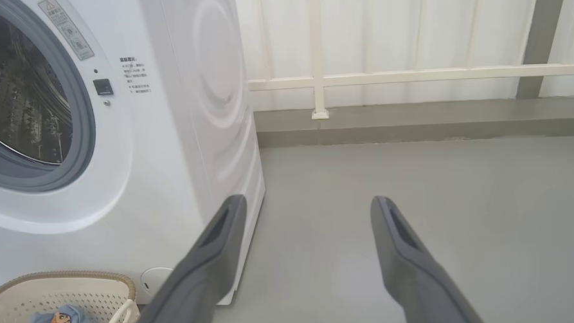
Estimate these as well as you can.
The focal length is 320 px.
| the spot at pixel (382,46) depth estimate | 127.3cm |
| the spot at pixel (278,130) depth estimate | 131.5cm |
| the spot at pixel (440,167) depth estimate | 105.8cm |
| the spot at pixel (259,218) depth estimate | 91.4cm |
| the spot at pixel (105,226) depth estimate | 55.1cm |
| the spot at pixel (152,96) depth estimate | 43.3cm |
